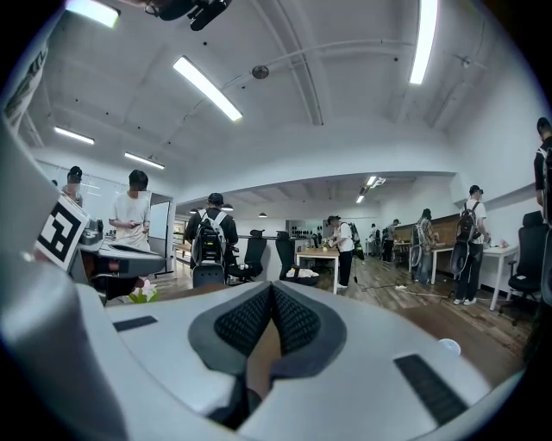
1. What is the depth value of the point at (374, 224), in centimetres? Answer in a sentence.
From the viewpoint of this photo, the point at (374, 224) is 450.8 centimetres away.
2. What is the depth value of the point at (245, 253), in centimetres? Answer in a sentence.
From the viewpoint of this photo, the point at (245, 253) is 264.8 centimetres away.
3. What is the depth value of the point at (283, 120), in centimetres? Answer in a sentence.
From the viewpoint of this photo, the point at (283, 120) is 251.6 centimetres away.
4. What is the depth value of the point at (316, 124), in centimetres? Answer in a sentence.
From the viewpoint of this photo, the point at (316, 124) is 239.6 centimetres away.
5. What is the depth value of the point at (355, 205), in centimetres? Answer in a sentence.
From the viewpoint of this photo, the point at (355, 205) is 462.2 centimetres away.
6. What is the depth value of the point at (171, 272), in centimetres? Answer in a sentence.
From the viewpoint of this photo, the point at (171, 272) is 260.7 centimetres away.
